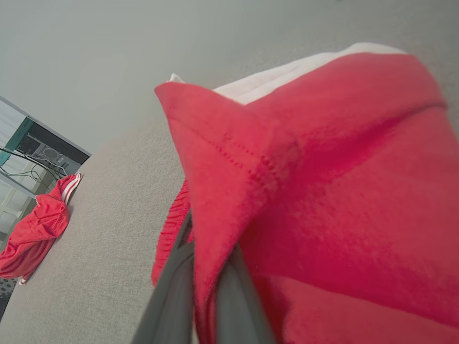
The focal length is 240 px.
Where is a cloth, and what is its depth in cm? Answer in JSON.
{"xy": [40, 227], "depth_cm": 36.6}
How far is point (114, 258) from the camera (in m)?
0.230
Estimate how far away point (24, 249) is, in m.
0.357
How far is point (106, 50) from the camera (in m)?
0.599
